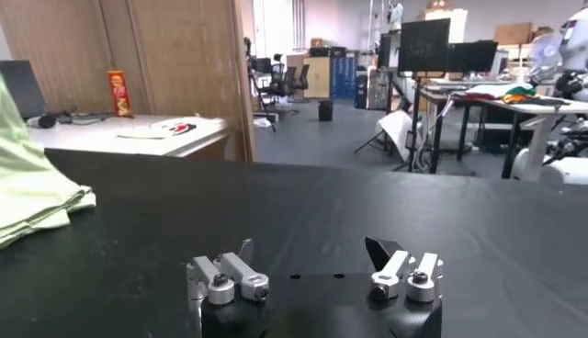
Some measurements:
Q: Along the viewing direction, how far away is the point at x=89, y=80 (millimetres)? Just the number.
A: 1795
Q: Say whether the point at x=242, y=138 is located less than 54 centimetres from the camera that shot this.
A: No.
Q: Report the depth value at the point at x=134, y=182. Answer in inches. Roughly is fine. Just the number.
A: 24
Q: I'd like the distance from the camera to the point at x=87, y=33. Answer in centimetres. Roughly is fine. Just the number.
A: 172
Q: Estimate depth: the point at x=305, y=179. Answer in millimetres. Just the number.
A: 607
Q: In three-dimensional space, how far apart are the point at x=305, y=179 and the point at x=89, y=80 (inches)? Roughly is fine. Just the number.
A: 72
